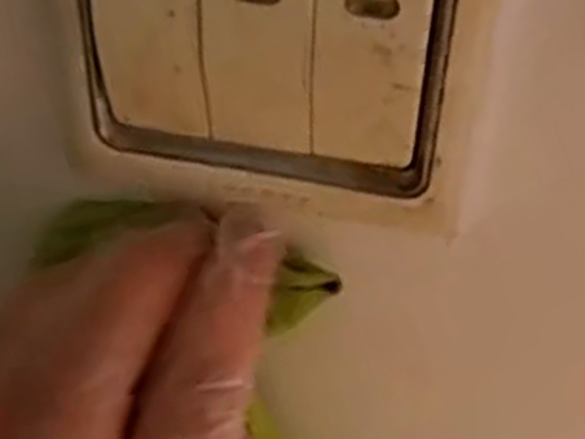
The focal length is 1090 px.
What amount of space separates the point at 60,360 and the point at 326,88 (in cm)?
7.2

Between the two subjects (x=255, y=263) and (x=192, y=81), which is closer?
(x=192, y=81)

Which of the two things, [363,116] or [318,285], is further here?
[318,285]

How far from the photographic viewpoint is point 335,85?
0.195m

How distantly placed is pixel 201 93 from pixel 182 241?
36mm

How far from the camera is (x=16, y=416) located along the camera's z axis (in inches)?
8.53

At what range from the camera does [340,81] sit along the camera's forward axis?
19.3cm

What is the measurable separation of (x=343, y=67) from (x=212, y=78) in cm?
2.6

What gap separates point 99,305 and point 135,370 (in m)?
0.014

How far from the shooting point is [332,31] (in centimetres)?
18.6

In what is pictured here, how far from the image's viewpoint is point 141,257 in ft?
0.731

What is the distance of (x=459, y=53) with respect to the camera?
0.625 feet

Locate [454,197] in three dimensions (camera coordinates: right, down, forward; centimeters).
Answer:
(3.2, -0.4, 21.2)

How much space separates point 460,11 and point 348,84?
0.024m

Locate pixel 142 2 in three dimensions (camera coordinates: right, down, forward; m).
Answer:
(-0.026, -0.038, 0.190)

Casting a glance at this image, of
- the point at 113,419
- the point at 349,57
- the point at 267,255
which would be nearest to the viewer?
the point at 349,57

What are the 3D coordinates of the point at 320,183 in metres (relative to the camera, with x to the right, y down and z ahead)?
(0.006, -0.007, 0.217)

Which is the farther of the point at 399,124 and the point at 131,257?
the point at 131,257

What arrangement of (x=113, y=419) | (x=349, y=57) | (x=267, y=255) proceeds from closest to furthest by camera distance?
(x=349, y=57) → (x=113, y=419) → (x=267, y=255)

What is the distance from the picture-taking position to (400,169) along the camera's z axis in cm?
21.1

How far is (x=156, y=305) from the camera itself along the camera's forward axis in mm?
219

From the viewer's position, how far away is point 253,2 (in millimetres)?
186
